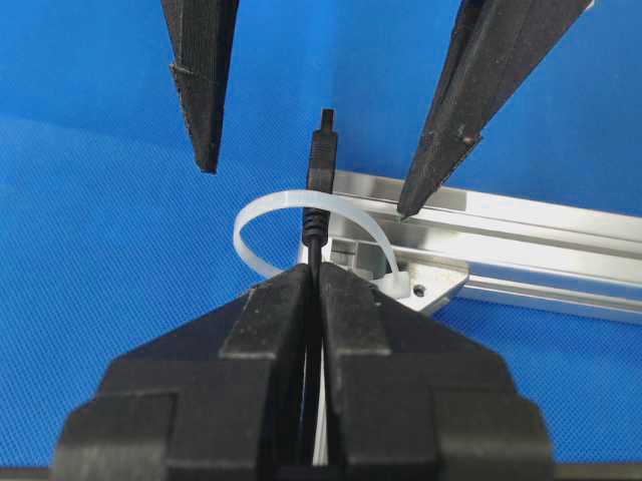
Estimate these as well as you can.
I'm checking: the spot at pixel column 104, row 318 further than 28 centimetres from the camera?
no

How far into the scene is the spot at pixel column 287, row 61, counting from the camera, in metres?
Its depth is about 0.292 metres.

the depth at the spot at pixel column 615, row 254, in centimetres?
Close to 22.2 centimetres.

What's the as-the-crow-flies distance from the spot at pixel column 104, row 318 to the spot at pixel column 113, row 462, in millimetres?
~156 millimetres

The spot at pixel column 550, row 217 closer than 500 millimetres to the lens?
yes

